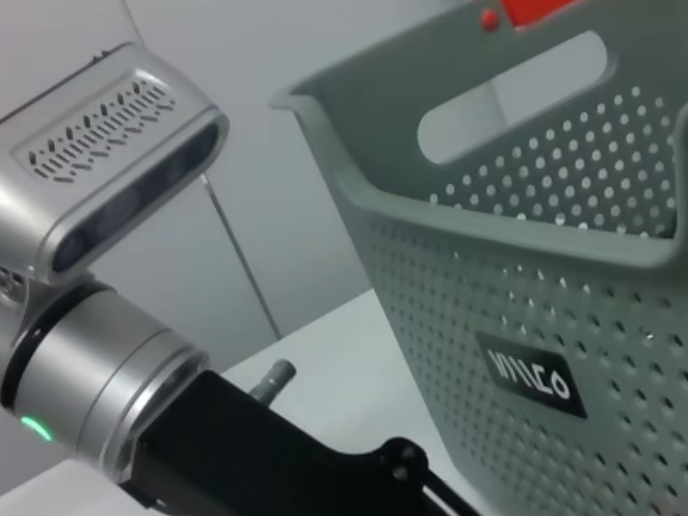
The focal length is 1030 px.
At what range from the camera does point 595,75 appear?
28.05 inches

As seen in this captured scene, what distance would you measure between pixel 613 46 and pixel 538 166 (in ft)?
0.218

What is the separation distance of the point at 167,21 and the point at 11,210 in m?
0.483

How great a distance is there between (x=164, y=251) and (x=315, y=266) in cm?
11.9

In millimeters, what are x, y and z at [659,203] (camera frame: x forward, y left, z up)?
(519, -160, 28)

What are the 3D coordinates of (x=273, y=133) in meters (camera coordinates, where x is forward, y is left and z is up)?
(0.795, 0.053, 0.094)

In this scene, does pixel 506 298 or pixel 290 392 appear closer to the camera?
pixel 506 298

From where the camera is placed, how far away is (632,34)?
0.498 metres

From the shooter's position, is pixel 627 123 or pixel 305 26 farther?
pixel 305 26

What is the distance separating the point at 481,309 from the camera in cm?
32.6

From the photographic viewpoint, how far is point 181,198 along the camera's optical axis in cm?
78.7

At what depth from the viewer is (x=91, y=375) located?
1.110 feet

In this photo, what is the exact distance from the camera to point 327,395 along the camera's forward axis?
620mm

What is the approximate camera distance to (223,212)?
0.800 m

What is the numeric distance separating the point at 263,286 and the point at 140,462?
48.6 cm

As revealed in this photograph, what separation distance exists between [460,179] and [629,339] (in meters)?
0.236

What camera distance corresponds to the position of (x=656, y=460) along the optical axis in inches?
10.77

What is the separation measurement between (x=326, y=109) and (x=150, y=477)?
0.183 metres

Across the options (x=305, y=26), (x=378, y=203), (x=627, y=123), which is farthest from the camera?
(x=305, y=26)

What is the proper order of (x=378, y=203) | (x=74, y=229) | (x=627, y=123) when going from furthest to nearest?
(x=627, y=123)
(x=378, y=203)
(x=74, y=229)

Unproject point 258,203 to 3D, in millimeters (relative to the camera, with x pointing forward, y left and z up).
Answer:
(805, 66, 42)

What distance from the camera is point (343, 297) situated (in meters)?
0.840

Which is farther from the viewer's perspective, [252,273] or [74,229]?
[252,273]
